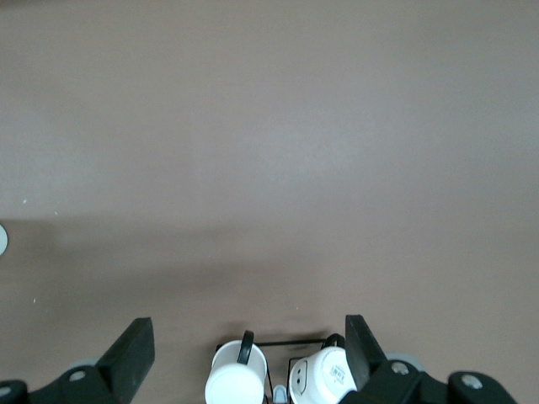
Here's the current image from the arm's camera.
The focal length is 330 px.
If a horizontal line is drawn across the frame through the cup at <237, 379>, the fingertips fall above it.
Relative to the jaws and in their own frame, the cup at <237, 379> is 4 centimeters left, 23 centimeters down and 28 centimeters forward.
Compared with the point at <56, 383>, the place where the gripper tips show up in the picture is higher.
